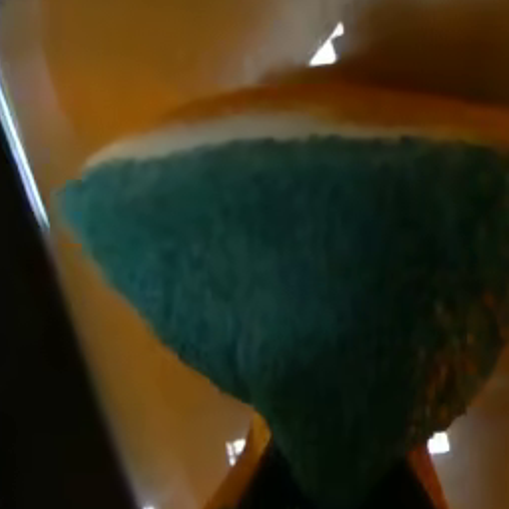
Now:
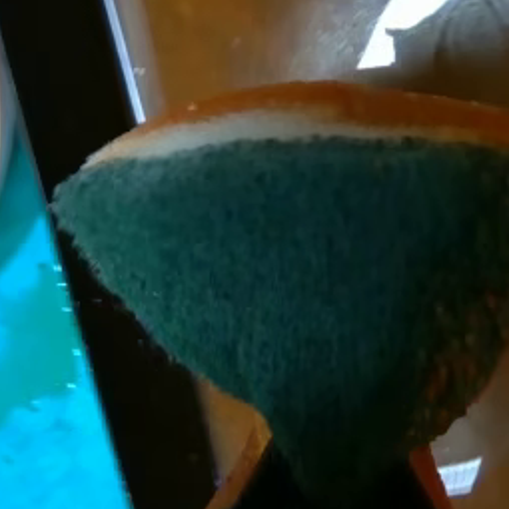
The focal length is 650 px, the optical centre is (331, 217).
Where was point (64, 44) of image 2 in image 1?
out of view
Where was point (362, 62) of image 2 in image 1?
hidden
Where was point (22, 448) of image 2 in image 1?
out of view
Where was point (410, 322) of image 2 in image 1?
on the gripper
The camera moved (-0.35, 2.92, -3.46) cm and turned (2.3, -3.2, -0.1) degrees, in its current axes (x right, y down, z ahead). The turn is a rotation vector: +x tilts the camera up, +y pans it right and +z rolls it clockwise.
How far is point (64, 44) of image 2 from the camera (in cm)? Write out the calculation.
Same point in image 1: out of view, so can't triangulate
Estimated depth ≈ 15.8 cm
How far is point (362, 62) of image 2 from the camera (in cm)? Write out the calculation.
Same point in image 1: hidden, so can't triangulate
Estimated depth ≈ 16.5 cm
